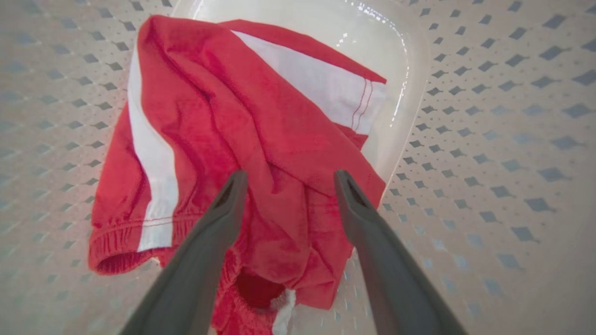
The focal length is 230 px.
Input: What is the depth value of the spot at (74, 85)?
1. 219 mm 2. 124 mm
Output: 2
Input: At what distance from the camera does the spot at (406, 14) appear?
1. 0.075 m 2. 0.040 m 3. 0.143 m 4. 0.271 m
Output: 3
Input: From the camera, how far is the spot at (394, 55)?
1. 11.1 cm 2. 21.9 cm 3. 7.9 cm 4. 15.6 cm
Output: 4
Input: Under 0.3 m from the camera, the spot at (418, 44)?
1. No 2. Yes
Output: 2
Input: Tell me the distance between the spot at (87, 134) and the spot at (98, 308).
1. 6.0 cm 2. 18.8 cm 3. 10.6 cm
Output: 3
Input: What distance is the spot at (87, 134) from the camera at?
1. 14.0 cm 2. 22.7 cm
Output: 1
